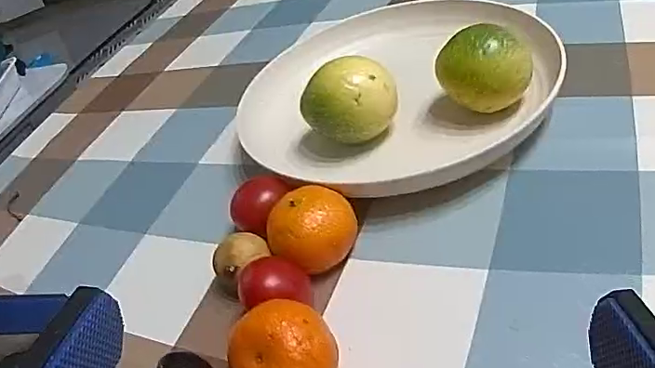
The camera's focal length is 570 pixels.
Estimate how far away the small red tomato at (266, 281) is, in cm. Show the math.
Actual span ≈ 3.3 cm
Edges: (238, 284), (309, 278)
Apparent span = √((309 - 238)² + (284 - 278)²) = 71 px
Depth = focal length × actual span / apparent span = 570 × 3.3 / 71 = 26.5 cm
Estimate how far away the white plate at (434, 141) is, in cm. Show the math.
Actual span ≈ 21.4 cm
Edges: (240, 143), (564, 54)
Apparent span = √((564 - 240)² + (143 - 54)²) = 336 px
Depth = focal length × actual span / apparent span = 570 × 21.4 / 336 = 36.3 cm
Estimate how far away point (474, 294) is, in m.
0.250
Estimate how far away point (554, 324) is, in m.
0.224
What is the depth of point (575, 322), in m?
0.221
